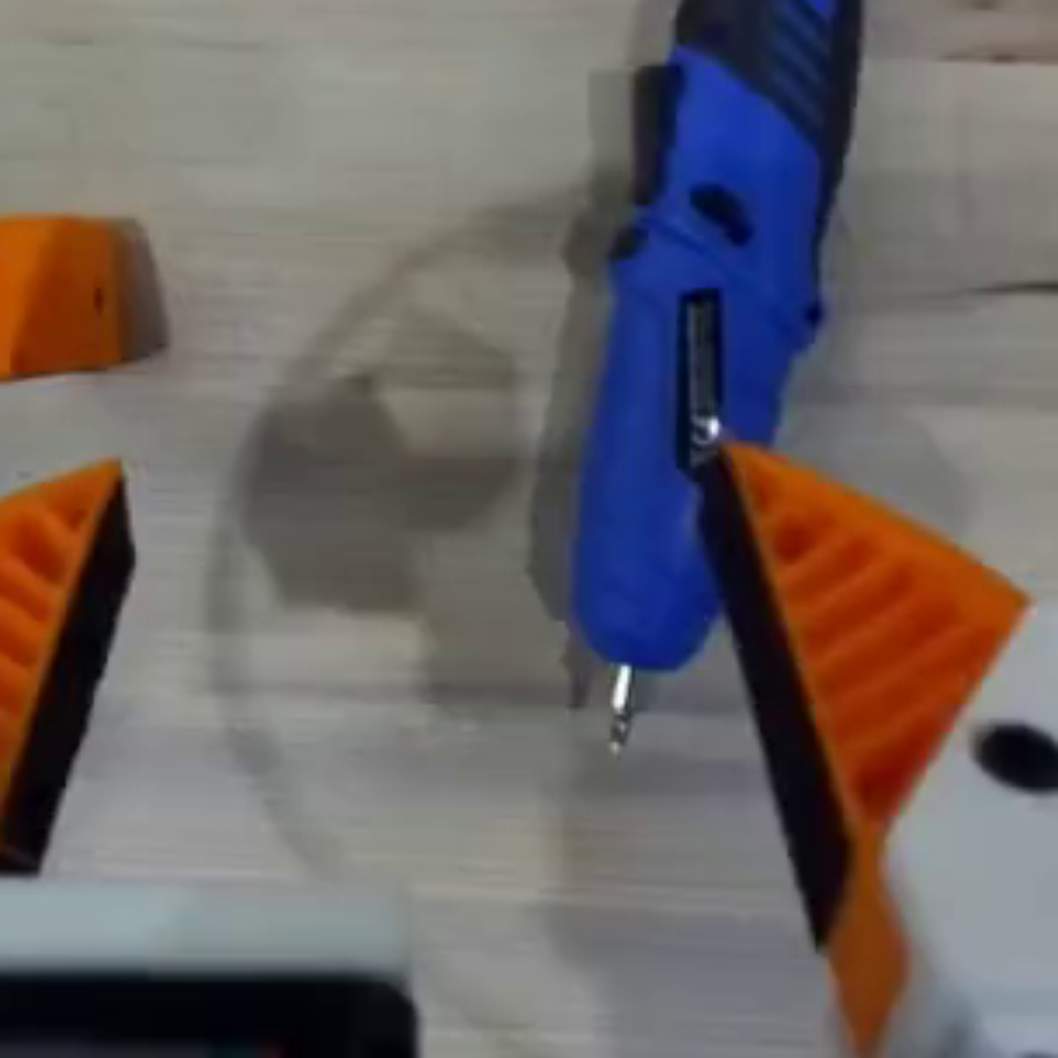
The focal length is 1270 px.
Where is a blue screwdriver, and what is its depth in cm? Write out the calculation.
Position in the image: (744, 109)
Edges: (610, 285), (819, 318)
Apparent size = √((819 − 610)² + (318 − 285)²) = 212 px
Actual size ≈ 5.2 cm
Distance = focal length × actual size ÷ apparent size = 1270 × 5.2 ÷ 212 = 31.2 cm
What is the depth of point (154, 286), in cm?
35.5
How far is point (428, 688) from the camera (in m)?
0.359
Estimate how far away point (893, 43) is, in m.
0.337
